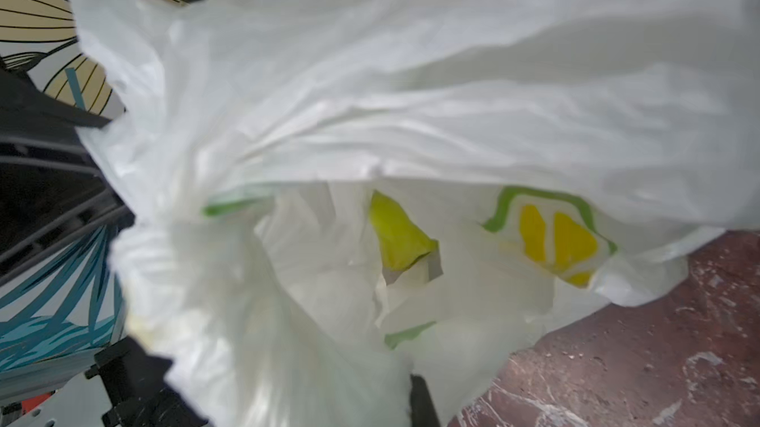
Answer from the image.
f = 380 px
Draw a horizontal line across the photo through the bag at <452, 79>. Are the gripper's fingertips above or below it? Below.
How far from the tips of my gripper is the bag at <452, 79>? ~7.6 centimeters.
